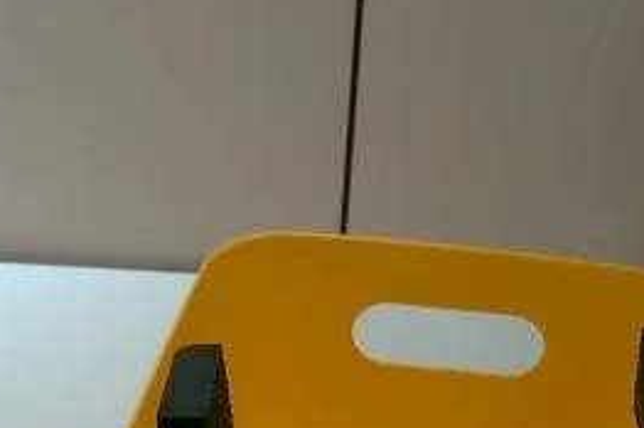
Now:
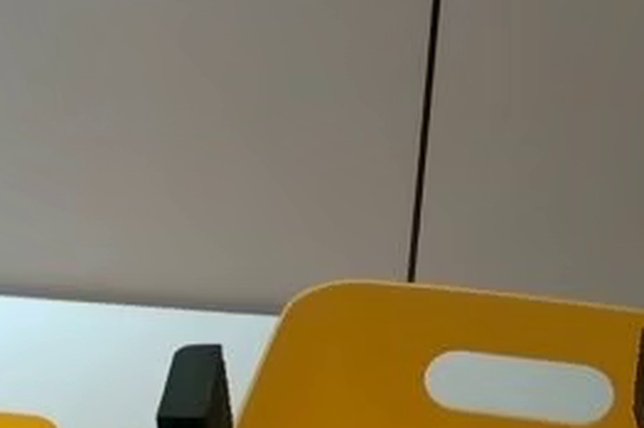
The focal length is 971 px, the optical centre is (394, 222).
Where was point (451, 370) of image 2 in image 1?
[380, 323]
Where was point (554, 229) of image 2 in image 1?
[488, 181]
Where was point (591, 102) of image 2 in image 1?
[524, 49]
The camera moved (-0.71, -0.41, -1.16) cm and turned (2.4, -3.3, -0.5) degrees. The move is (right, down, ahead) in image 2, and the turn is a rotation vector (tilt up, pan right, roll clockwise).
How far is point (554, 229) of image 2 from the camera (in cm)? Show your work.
Same point in image 1: (488, 181)
Lens distortion: small
With the camera's turn undone = (488, 181) rotated by (-2.4, 3.3, 0.5) degrees = (545, 223)
Disparity in x = 545 - 554 = -9 px, too small to triangulate
Depth by eye: about 55.6 cm
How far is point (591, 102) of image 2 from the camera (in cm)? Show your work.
Same point in image 1: (524, 49)
Lens distortion: small
With the camera's turn undone = (524, 49) rotated by (-2.4, 3.3, 0.5) degrees = (582, 91)
Disparity in y = 91 - 102 = -11 px
Pixels from centre = 91 - 222 = -131 px
Depth = (focal length * move down - pixels from centre * move ahead) / disparity = (971 * (-0.41) - (-131) * (-1.16)) / (-11) = (-398.11 - 151.96) / (-11) = -550.07 / (-11) = 50.0 cm
